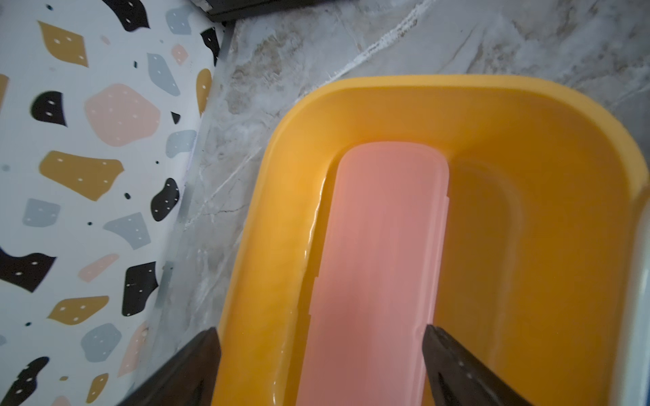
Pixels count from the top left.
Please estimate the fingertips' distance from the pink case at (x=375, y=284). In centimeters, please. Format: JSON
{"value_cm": 6.3}
